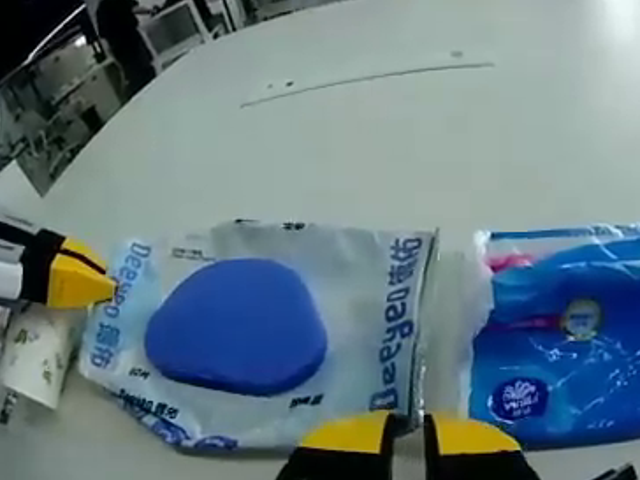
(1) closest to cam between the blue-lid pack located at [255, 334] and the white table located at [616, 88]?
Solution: the blue-lid pack
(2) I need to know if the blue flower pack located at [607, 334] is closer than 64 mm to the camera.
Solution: no
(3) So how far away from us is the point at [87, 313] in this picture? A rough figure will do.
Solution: 209 mm
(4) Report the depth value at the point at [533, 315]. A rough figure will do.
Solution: 123 mm
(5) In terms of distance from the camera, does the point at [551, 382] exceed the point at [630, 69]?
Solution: no
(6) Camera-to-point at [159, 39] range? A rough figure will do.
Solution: 2272 mm
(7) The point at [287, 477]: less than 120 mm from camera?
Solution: yes
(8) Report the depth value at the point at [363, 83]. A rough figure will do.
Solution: 366 mm
